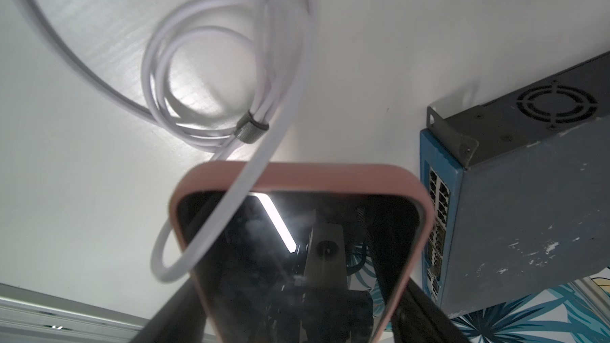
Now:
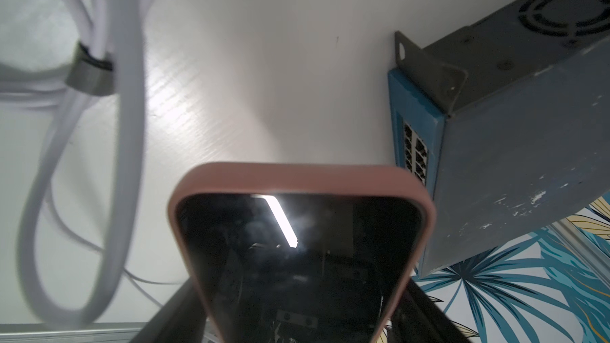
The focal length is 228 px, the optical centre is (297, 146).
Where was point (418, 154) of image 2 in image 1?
[441, 194]
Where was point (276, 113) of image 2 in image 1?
[336, 154]
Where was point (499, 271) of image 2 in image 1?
[522, 331]
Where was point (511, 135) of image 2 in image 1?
[515, 187]
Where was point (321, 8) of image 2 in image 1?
[380, 91]
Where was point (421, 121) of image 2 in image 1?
[445, 170]
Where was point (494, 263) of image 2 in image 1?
[516, 321]
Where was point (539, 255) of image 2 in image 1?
[565, 319]
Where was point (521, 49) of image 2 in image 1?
[517, 127]
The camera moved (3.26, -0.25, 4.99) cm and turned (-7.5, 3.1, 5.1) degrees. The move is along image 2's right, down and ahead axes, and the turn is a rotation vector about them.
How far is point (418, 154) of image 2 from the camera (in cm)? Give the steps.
In image 1: (441, 194)
Lens distortion: small
Corrected for the turn = (441, 194) rotated by (7.5, -3.1, -5.1) degrees = (425, 151)
Shift in x = 425 - 418 = 7 px, too small to triangulate
Estimated depth ≈ 14.7 cm
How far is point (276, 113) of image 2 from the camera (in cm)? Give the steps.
In image 1: (336, 154)
Lens distortion: small
Corrected for the turn = (336, 154) rotated by (7.5, -3.1, -5.1) degrees = (323, 121)
Shift in x = 323 - 276 = 47 px
Pixels from centre = 323 - 297 = 26 px
Depth = (focal length * move right - pixels from centre * move ahead) / shift = (228 * 3.26 - 26 * 4.99) / 47 = (743.28 - 129.74) / 47 = 613.54 / 47 = 13.1 cm
